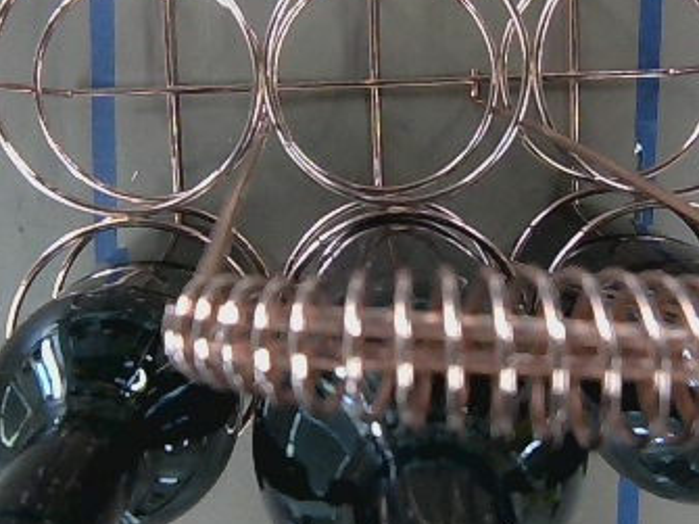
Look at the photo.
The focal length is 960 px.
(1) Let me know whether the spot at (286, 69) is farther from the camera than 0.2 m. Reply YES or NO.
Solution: YES
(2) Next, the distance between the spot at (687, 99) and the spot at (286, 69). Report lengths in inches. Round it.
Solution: 7 in
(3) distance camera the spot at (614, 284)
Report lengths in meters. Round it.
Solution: 0.12 m
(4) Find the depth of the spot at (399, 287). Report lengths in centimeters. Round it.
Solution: 11 cm
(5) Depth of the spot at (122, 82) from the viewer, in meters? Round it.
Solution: 0.42 m
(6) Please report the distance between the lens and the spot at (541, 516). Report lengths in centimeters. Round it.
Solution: 20 cm
